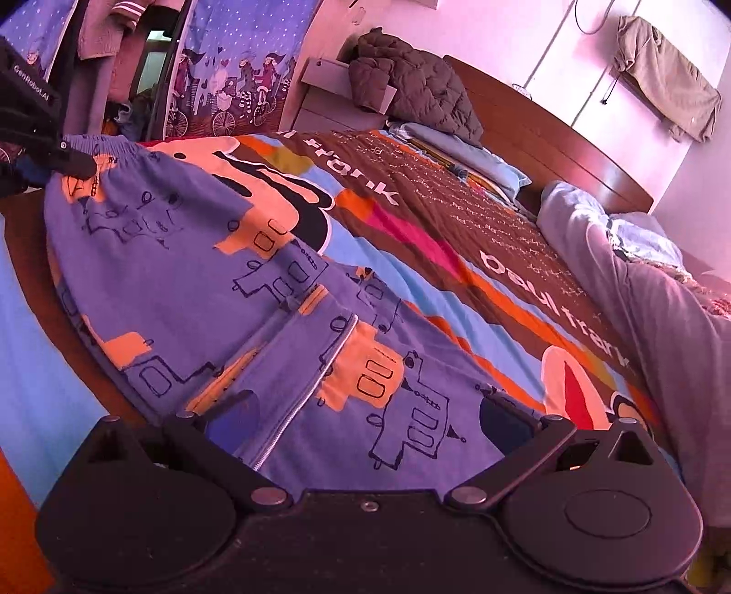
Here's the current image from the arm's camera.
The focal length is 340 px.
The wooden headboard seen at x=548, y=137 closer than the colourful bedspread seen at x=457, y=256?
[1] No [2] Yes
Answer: [1]
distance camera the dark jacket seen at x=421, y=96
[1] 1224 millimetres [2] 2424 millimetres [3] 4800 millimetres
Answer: [1]
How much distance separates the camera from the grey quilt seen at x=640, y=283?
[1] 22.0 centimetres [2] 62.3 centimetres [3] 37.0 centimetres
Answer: [2]
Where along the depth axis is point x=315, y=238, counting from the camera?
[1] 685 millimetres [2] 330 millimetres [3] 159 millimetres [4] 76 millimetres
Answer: [2]
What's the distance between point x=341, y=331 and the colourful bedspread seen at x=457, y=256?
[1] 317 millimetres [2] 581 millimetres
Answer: [1]
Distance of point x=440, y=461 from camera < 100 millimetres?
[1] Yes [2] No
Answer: [2]
